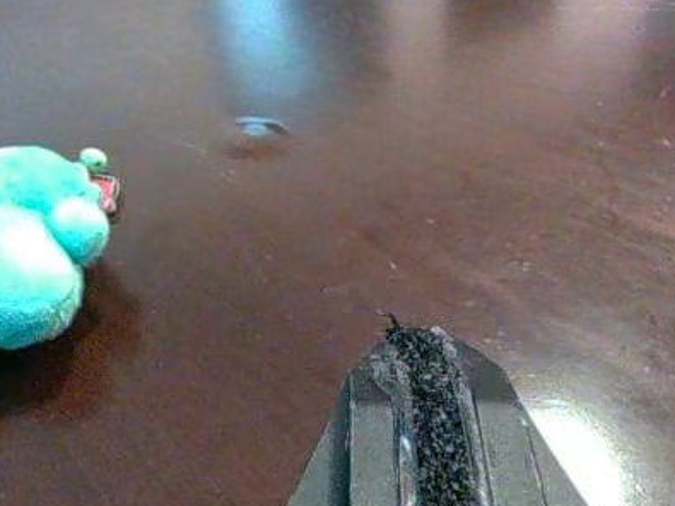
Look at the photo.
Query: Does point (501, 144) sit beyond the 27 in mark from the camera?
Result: Nope
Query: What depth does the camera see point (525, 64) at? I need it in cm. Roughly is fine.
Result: 36
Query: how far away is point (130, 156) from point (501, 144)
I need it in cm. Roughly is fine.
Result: 16
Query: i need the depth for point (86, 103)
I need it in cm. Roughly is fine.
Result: 37
